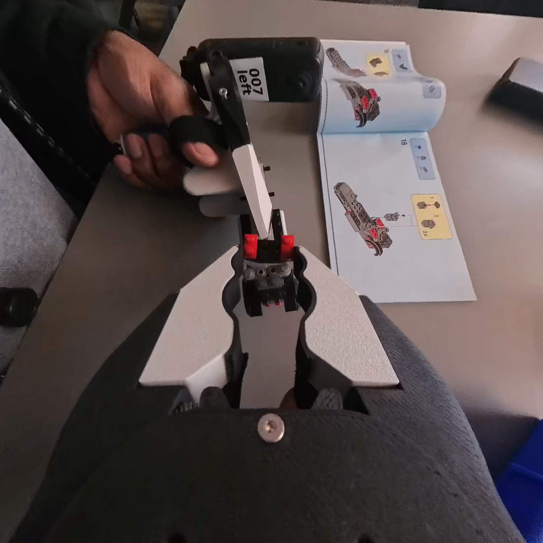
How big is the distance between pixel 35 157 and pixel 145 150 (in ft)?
0.492

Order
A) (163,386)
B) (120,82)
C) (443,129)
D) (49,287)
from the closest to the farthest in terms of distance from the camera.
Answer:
1. (163,386)
2. (120,82)
3. (49,287)
4. (443,129)

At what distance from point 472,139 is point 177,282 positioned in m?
0.358

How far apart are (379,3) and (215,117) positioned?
2612 millimetres

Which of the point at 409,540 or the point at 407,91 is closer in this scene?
the point at 409,540

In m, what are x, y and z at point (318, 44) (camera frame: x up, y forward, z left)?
(0.188, 0.188, -0.039)

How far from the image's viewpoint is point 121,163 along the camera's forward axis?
189 mm

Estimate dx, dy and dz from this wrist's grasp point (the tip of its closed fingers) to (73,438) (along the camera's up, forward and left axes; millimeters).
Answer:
(-52, -102, 43)

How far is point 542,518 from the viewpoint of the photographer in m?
0.116

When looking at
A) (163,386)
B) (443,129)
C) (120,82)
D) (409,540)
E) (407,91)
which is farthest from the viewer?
(443,129)

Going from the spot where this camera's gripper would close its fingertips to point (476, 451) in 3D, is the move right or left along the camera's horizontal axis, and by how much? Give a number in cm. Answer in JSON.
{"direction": "right", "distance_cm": 4.8}

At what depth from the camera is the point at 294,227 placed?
0.746ft

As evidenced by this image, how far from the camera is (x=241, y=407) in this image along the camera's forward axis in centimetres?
17.8

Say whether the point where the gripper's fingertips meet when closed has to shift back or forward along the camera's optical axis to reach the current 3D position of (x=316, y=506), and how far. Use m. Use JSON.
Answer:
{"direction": "back", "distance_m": 0.112}

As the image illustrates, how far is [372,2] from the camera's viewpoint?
5.612ft

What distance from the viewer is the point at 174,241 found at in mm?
223

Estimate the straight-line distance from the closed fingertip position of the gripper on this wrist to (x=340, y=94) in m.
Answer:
0.203

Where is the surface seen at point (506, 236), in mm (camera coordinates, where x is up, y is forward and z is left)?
(34, 222, -229)

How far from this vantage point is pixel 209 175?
0.565ft

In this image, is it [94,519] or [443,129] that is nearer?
[94,519]

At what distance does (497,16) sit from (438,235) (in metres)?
0.389

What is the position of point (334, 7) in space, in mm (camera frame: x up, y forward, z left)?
(397, 342, -95)

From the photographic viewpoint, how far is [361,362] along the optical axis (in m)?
0.069

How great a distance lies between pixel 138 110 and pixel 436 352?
0.309 metres

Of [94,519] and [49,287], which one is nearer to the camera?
[94,519]

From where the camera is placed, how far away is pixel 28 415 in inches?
6.94

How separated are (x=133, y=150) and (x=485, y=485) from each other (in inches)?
9.86
